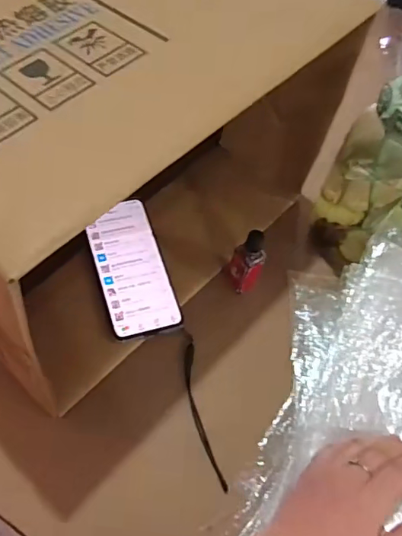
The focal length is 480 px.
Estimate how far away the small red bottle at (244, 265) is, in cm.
50.4
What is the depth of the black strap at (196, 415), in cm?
46.5
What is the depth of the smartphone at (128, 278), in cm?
51.7
